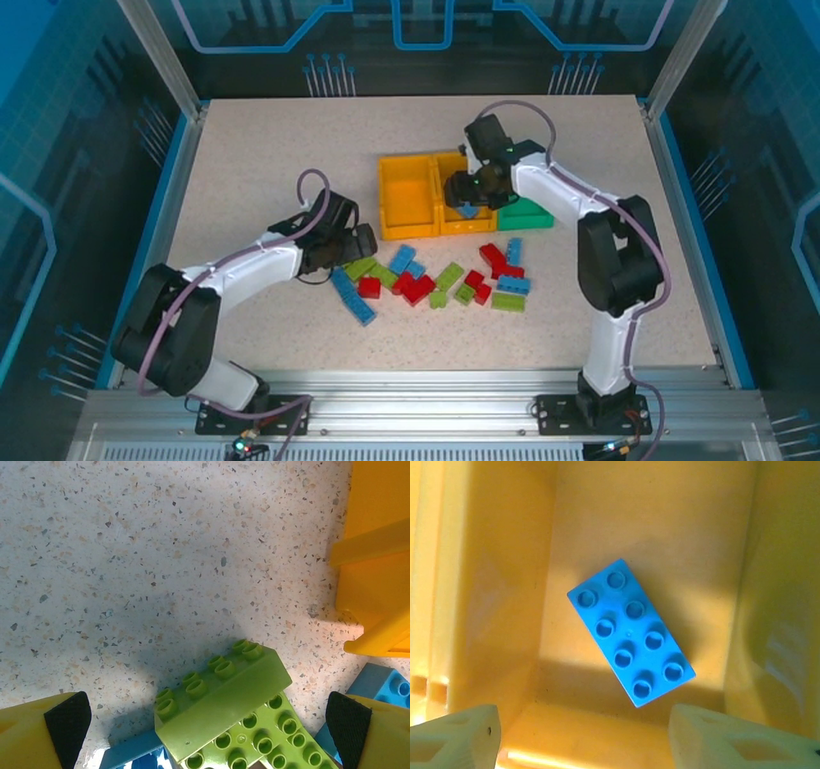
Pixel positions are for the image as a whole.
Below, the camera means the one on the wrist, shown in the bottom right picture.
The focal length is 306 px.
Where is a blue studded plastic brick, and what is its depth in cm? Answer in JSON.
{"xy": [631, 631], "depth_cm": 13.7}
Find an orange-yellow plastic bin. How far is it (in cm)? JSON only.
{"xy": [657, 509], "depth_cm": 15.1}
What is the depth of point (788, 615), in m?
0.102
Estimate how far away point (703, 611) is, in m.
0.149
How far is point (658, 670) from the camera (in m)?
0.134
